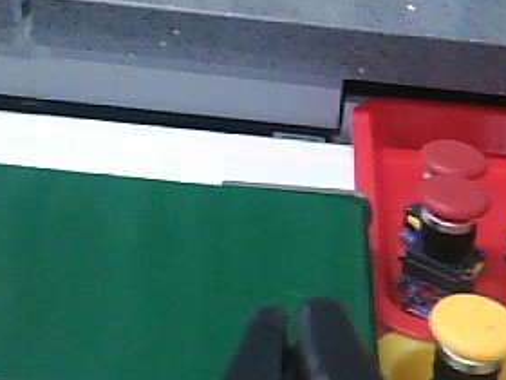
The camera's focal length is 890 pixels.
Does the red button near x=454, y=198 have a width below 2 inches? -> yes
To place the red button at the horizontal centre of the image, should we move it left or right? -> left
